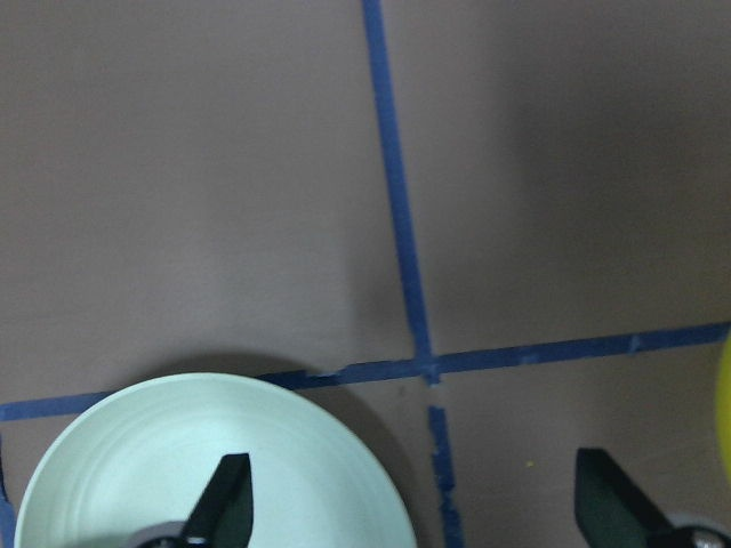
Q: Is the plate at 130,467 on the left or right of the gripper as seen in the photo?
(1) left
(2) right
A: 1
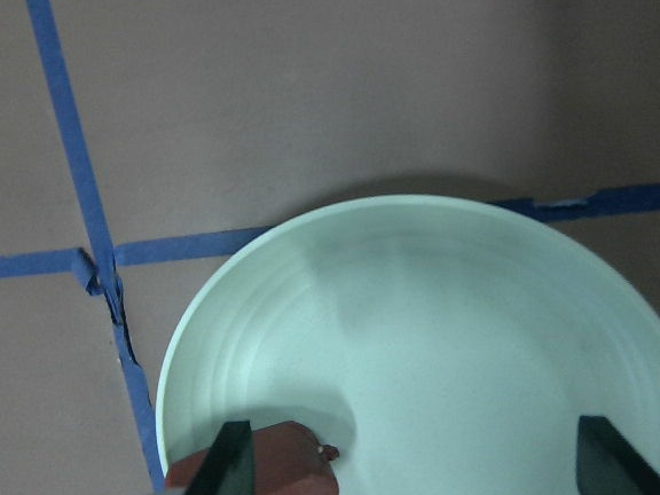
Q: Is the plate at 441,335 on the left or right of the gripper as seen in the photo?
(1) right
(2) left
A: 1
